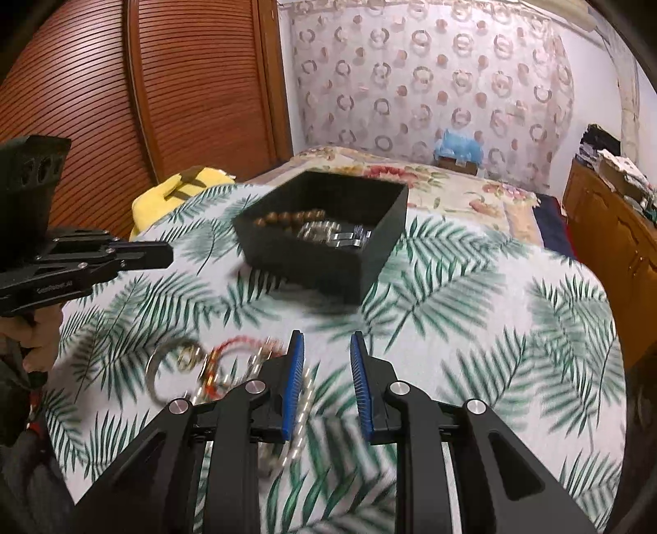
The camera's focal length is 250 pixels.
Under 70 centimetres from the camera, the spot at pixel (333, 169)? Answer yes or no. no
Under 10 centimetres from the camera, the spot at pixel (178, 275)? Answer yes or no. no
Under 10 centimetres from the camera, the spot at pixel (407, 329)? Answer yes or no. no
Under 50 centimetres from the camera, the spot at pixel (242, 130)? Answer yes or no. no
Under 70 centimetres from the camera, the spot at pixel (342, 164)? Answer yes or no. no
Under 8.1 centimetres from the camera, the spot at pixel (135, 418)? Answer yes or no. no
